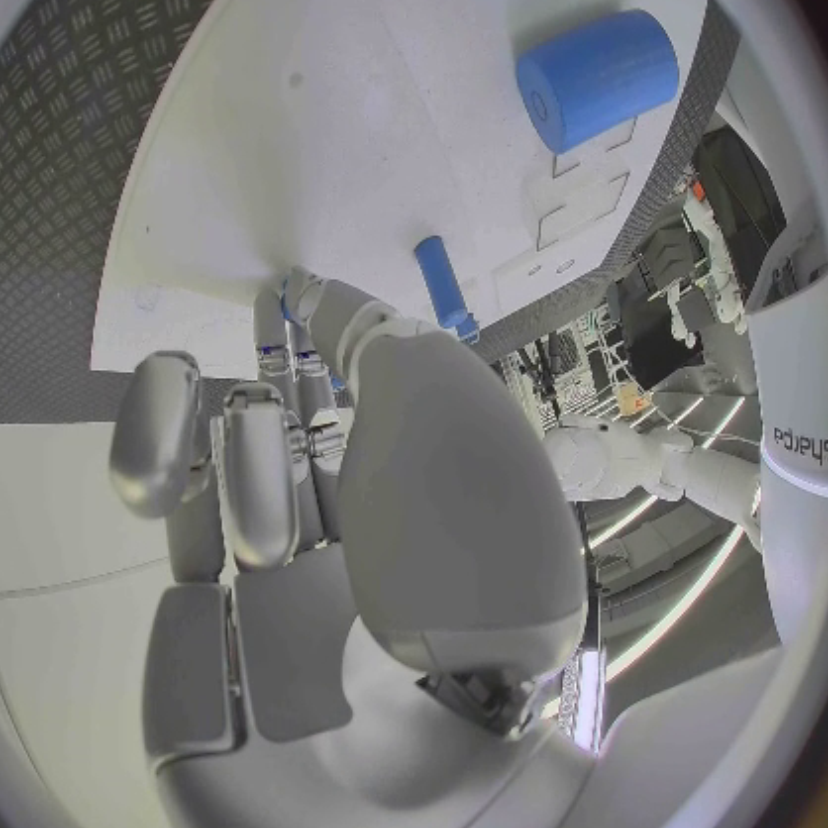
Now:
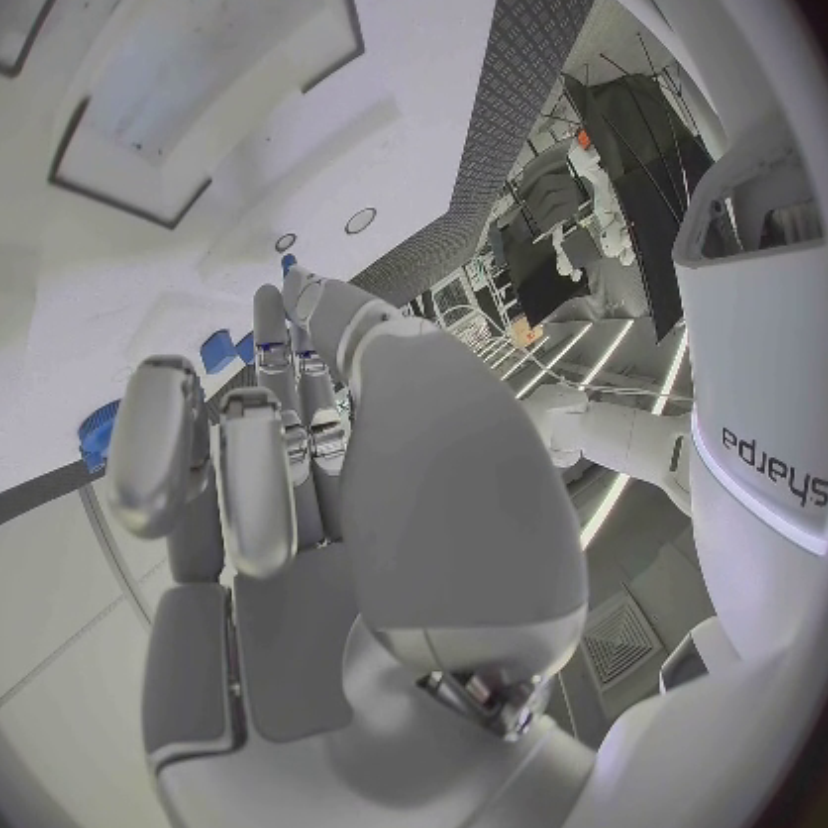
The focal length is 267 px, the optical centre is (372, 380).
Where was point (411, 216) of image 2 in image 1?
[584, 257]
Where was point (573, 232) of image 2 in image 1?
[689, 292]
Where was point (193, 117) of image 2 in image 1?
[548, 175]
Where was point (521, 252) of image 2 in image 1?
[635, 309]
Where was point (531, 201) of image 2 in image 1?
[648, 255]
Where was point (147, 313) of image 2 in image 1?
[455, 269]
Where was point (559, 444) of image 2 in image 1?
[668, 479]
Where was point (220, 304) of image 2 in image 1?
[483, 283]
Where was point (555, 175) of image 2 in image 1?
[672, 229]
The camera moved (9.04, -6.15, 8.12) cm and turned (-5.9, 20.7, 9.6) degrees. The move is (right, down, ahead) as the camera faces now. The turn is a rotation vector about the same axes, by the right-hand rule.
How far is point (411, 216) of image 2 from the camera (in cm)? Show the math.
Same point in image 1: (584, 257)
Lens distortion: too large to triangulate
Estimated depth ≈ 20.5 cm
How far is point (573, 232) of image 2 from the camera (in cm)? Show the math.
Same point in image 1: (689, 292)
Lens distortion: too large to triangulate
Estimated depth ≈ 154.9 cm
